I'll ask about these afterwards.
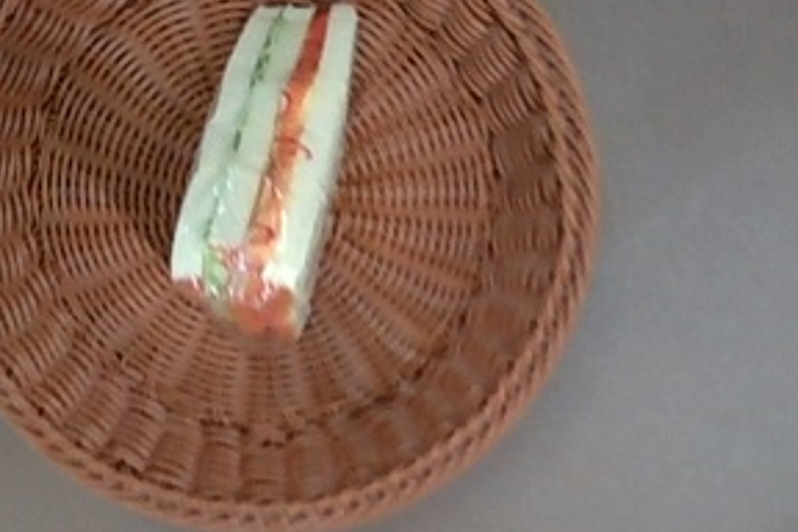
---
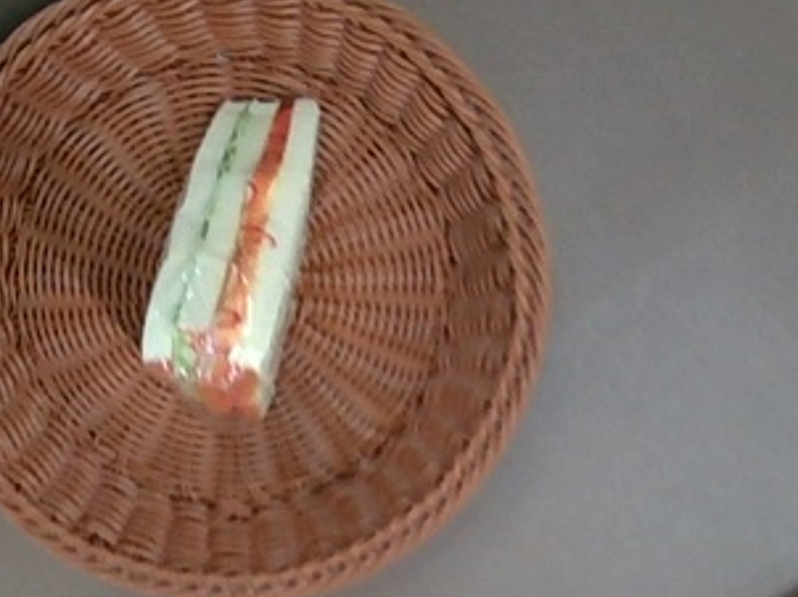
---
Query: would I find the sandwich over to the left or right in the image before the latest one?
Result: left
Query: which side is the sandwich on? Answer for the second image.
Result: left
